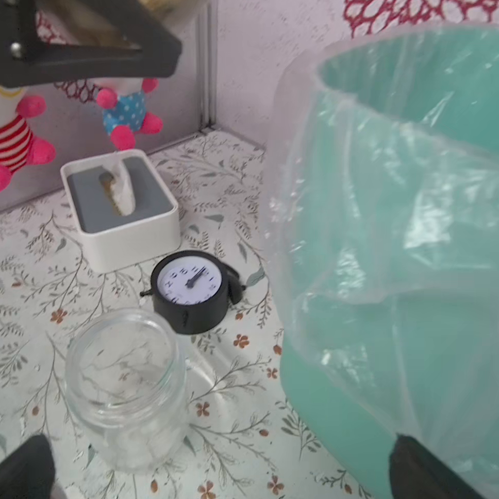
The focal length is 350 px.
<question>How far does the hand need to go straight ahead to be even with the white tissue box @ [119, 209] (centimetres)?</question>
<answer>Around 36.5 cm to go.</answer>
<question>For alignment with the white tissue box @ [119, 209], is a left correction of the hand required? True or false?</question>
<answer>True</answer>
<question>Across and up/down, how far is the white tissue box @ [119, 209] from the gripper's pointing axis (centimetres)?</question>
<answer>Go 13.7 cm to the left and 5.6 cm down.</answer>
